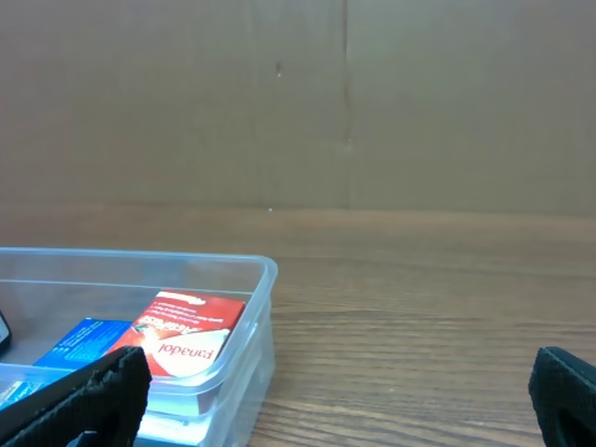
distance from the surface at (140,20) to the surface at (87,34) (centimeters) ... 9.5
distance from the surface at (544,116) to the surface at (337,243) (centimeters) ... 33.6
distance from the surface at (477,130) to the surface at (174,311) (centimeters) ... 46.9
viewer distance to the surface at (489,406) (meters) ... 0.288
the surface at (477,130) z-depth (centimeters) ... 55.5
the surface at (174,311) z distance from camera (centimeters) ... 31.3
